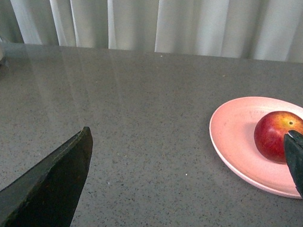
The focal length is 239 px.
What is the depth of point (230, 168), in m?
0.351
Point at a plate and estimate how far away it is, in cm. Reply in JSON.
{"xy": [233, 131], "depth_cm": 44.4}
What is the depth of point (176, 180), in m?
0.358
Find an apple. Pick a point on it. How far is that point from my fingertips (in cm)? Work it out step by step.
Where the fingertips would meet: pixel (184, 137), depth ~ 10.2 cm
Apple: pixel (275, 131), depth ~ 36.0 cm
Forward = object depth - fingertip depth = 36.0 - 10.2 = 25.8 cm
Right of the fingertips ~ 16.0 cm
Down from the fingertips ~ 4.6 cm
Distance = sqrt(forward**2 + right**2 + down**2) = sqrt(25.8**2 + 16.0**2 + 4.6**2) = 30.7 cm
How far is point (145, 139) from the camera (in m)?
0.431
